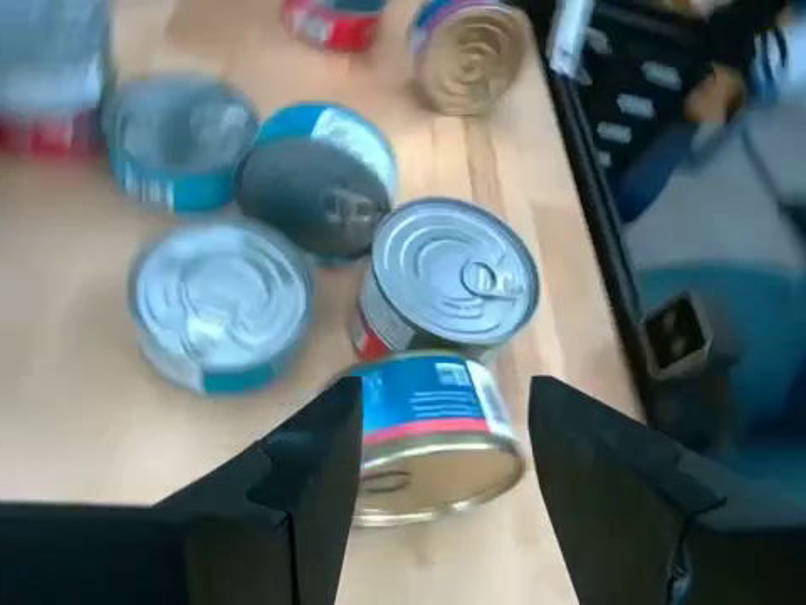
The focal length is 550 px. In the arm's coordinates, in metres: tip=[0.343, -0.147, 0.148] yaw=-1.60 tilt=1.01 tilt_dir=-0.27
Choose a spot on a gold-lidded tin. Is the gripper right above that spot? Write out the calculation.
Gold-lidded tin: pixel (442, 459)
Going straight down, the gripper lands at: (281, 554)
Offset right in the image ≈ 0.042 m
Offset up in the image ≈ 0.021 m
Image right, in the arm's axes = (cos(yaw), sin(yaw)) = (cos(-1.60), sin(-1.60)) = (-0.029, -1.000)
Image up, in the arm's axes = (-sin(yaw), cos(yaw)) = (1.000, -0.029)
Move = offset right · image right + offset up · image up = 0.042 · (-0.029, -1.000) + 0.021 · (1.000, -0.029) = (0.020, -0.043) m
New position = tip + move = (0.343, -0.147) + (0.020, -0.043) = (0.363, -0.190) m
Distance to move = √(0.020² + (-0.043)²) = 0.047 m
Lined up (within 0.02 m)? 0.047 ≥ 0.02, so no
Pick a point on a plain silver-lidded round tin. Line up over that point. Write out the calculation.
Plain silver-lidded round tin: pixel (222, 286)
Going straight down, the gripper lands at: (281, 554)
Offset right in the image ≈ -0.045 m
Offset up in the image ≈ 0.112 m
Image right, in the arm's axes = (cos(yaw), sin(yaw)) = (cos(-1.60), sin(-1.60)) = (-0.029, -1.000)
Image up, in the arm's axes = (-sin(yaw), cos(yaw)) = (1.000, -0.029)
Move = offset right · image right + offset up · image up = -0.045 · (-0.029, -1.000) + 0.112 · (1.000, -0.029) = (0.113, 0.042) m
New position = tip + move = (0.343, -0.147) + (0.113, 0.042) = (0.456, -0.105) m
Distance to move = √(0.113² + 0.042²) = 0.121 m
Already lined up (within 0.02 m)? 0.121 ≥ 0.02, so no
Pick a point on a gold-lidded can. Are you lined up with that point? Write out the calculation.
Gold-lidded can: pixel (469, 34)
Going straight down, the gripper lands at: (281, 554)
Offset right in the image ≈ 0.086 m
Offset up in the image ≈ 0.338 m
Image right, in the arm's axes = (cos(yaw), sin(yaw)) = (cos(-1.60), sin(-1.60)) = (-0.029, -1.000)
Image up, in the arm's axes = (-sin(yaw), cos(yaw)) = (1.000, -0.029)
Move = offset right · image right + offset up · image up = 0.086 · (-0.029, -1.000) + 0.338 · (1.000, -0.029) = (0.336, -0.096) m
New position = tip + move = (0.343, -0.147) + (0.336, -0.096) = (0.679, -0.243) m
Distance to move = √(0.336² + (-0.096)²) = 0.349 m
Lined up (within 0.02 m)? 0.349 ≥ 0.02, so no
